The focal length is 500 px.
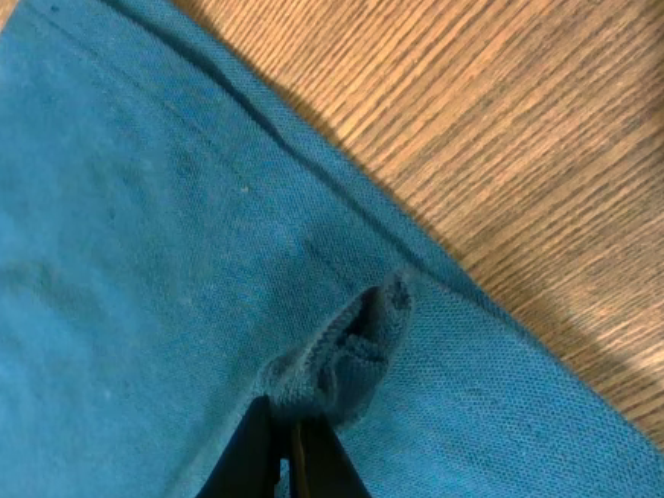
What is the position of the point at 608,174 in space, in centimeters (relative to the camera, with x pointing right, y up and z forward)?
(6.6, 1.8, 12.6)

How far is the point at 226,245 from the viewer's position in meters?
0.17

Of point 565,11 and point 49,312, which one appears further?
point 49,312

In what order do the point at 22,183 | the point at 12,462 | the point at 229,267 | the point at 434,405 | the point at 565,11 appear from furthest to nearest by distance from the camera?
the point at 12,462 > the point at 22,183 > the point at 229,267 > the point at 434,405 > the point at 565,11

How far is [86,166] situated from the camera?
0.19m

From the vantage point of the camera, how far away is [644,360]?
12.8 cm

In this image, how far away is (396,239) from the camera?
14.7 centimetres

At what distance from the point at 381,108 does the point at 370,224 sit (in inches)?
1.34

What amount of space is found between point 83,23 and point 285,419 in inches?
6.96

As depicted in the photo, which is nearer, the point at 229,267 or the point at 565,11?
the point at 565,11

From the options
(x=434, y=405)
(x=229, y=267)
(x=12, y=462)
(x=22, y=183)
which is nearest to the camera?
(x=434, y=405)

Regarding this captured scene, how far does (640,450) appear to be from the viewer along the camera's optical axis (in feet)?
0.41

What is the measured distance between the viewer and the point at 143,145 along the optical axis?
0.584 ft

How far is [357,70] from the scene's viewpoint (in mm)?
147

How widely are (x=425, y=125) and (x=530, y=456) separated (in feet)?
0.31

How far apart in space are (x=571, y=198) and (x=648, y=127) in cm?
2.2

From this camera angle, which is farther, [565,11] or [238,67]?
[238,67]

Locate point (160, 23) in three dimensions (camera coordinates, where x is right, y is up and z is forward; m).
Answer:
(-0.062, 0.081, 0.170)

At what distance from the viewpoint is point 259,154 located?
0.524ft

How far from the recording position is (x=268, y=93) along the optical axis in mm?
158

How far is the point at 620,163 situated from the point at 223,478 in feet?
0.38

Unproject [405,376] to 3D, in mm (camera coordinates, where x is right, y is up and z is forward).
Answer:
(21, -37, 148)
